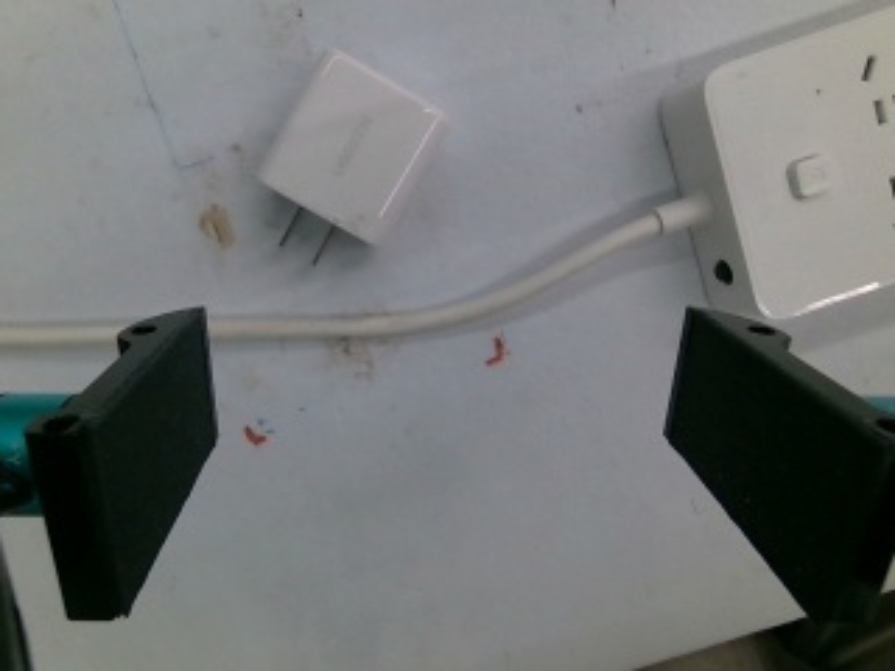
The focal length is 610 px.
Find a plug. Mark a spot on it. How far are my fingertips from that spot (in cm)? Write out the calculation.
Where the fingertips would meet: pixel (440, 375), depth ≈ 11.4 cm
Plug: pixel (353, 143), depth ≈ 19.3 cm
Forward = object depth - fingertip depth = 19.3 - 11.4 = 7.9 cm
Right of the fingertips ≈ -2.1 cm
Down from the fingertips ≈ -6.8 cm
Distance = √(forward² + right² + down²) = √(7.9² + (-2.1)² + (-6.8)²) = 10.6 cm
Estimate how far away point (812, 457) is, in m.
0.07
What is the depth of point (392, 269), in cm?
22.4
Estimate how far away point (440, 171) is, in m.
0.22
